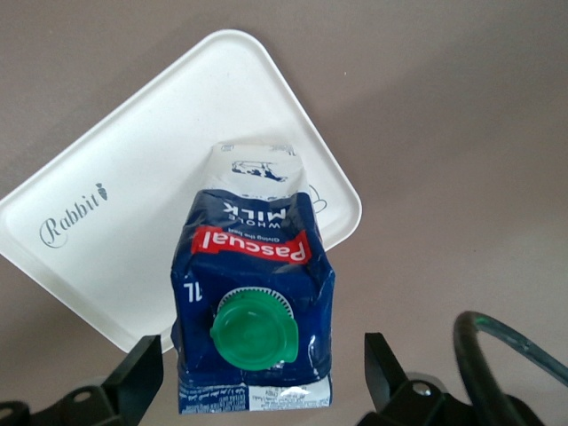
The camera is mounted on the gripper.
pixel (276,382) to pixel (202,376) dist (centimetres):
3
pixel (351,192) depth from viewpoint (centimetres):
33
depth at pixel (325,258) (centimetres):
15
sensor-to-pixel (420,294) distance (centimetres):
40
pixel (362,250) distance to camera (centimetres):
37
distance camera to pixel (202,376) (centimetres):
14
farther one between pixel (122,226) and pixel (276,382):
pixel (122,226)
